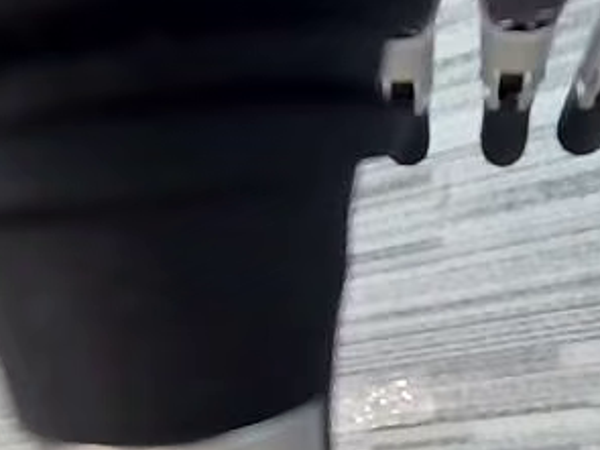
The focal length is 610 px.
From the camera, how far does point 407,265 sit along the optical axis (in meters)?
0.628

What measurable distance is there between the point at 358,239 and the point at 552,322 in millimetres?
223

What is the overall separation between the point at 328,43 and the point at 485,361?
573 mm

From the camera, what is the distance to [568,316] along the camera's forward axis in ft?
1.780

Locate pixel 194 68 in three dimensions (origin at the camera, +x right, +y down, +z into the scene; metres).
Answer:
(-0.007, -0.011, 0.046)

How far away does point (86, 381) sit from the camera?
2.02 inches

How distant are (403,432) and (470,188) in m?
0.261

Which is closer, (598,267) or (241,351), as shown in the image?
(241,351)

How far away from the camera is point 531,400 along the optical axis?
0.545 meters

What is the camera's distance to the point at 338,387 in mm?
643

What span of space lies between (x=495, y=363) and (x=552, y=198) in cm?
17.1

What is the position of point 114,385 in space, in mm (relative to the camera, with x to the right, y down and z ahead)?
(-15, 13, 51)

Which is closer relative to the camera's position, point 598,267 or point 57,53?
point 57,53

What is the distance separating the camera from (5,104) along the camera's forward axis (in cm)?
4.6

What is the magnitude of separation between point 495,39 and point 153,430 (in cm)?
13.3

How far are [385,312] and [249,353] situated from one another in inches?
23.37

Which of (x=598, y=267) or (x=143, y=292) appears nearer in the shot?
(x=143, y=292)

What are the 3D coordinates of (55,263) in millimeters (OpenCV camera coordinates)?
(-18, 3, 49)

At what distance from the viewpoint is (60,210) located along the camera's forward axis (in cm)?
4.7

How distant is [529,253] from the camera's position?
57.0cm

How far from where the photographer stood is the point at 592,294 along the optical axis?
535 millimetres
